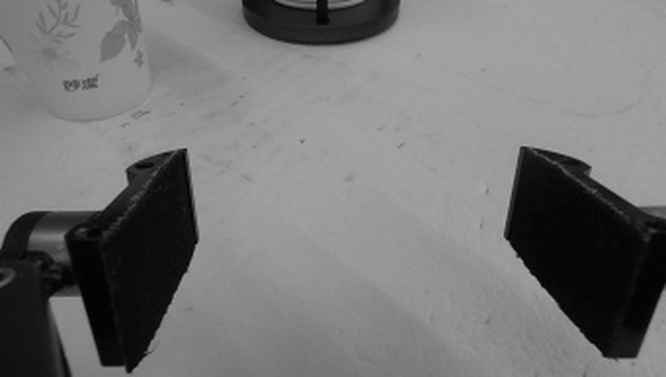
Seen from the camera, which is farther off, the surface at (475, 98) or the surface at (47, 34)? The surface at (475, 98) lies farther out.
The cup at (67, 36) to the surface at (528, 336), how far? ~20.4 cm
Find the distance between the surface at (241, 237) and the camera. 15.1 cm from the camera.
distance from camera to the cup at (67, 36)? The camera is 17.2 cm from the cup at (67, 36).
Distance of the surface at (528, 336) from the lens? About 12.7 cm.
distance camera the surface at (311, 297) I'd estimate 13.4 cm.
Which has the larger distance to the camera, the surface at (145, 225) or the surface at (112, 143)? The surface at (112, 143) is further away.
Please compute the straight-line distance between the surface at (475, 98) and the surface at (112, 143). Around 17.6 cm.
